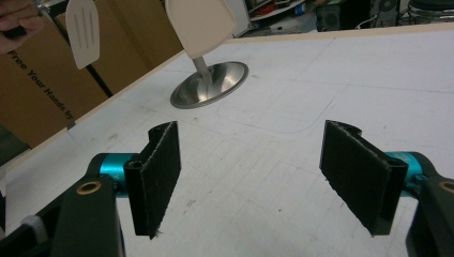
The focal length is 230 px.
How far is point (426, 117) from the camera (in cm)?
19.7
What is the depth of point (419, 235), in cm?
6.3
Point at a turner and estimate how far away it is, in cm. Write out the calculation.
Position in the image: (82, 18)
Opposite edges: (69, 35), (99, 32)
Size in pixels = sqrt((99 - 69)^2 + (35 - 32)^2) = 30 px
True size: about 4.5 cm
Depth = focal length * true size / size in pixels = 230 * 4.5 / 30 = 34.5 cm
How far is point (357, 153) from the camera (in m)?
0.077
